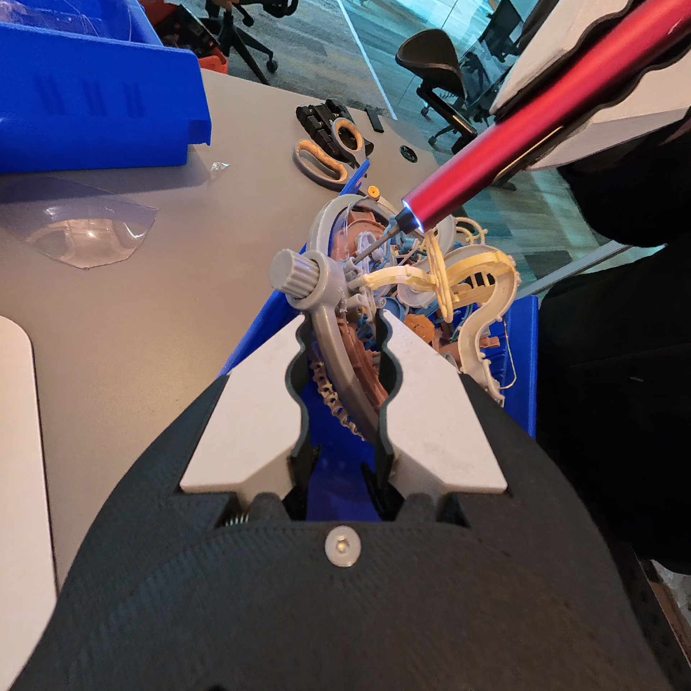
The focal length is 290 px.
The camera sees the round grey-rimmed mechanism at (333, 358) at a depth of 5.4 inches.
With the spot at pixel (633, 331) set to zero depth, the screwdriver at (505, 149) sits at -5.8 inches.
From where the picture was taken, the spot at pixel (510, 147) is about 4.7 inches away.
